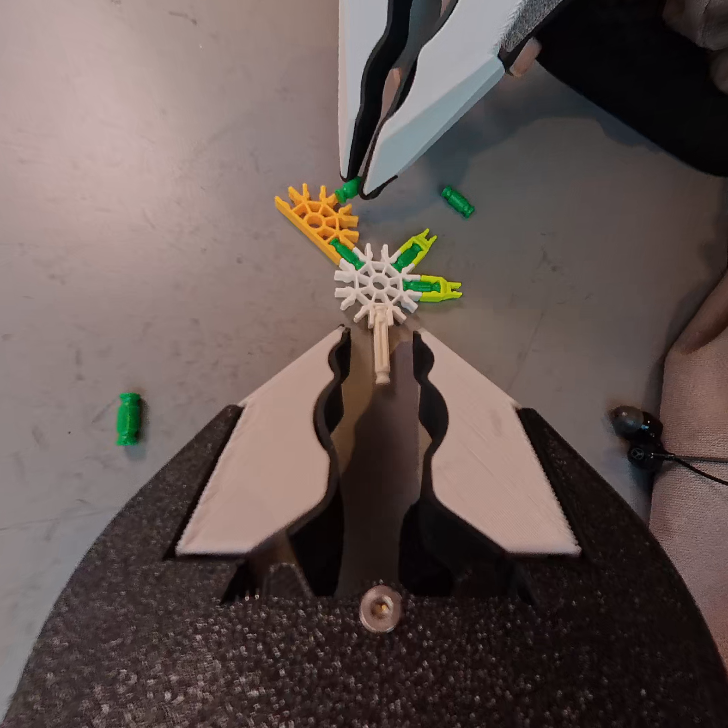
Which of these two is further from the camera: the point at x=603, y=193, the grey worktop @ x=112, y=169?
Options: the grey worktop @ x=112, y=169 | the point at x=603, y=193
the point at x=603, y=193

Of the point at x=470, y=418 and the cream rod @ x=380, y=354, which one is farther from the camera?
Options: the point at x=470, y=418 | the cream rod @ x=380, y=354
the cream rod @ x=380, y=354

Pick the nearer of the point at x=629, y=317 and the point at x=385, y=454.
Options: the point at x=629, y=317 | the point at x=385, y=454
the point at x=385, y=454

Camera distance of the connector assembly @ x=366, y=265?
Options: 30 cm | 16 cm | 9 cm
16 cm

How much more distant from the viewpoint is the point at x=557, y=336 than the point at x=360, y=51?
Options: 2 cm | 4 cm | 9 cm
4 cm

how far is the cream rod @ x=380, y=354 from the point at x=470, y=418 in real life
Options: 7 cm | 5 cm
7 cm

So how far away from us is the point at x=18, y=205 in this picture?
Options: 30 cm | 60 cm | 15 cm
15 cm

